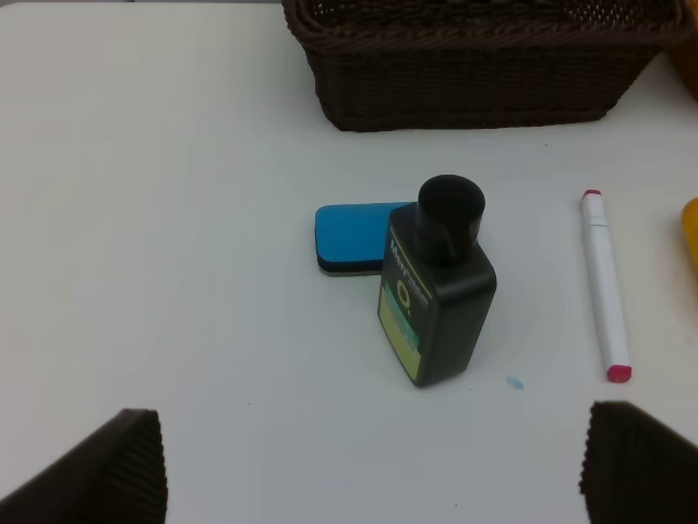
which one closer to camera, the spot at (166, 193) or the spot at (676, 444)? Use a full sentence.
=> The spot at (166, 193) and the spot at (676, 444) differ in depth, and the closer of them is the spot at (676, 444).
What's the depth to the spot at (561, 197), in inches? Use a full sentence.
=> The distance from the camera to the spot at (561, 197) comes out to 19.7 in.
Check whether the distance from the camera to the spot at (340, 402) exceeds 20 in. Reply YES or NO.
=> NO
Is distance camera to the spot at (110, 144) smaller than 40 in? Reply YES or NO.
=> YES
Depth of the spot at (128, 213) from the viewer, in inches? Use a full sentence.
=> From the viewpoint of this photo, the spot at (128, 213) is 18.3 in away.
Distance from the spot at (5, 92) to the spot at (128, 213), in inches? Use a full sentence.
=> Measured in 3D, the distance from the spot at (128, 213) to the spot at (5, 92) is 6.5 in.
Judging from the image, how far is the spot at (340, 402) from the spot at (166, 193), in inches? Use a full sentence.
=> distance from the spot at (340, 402) to the spot at (166, 193) is roughly 8.0 in
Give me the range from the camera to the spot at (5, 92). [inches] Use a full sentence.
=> The spot at (5, 92) lies at roughly 20.7 in from the camera.
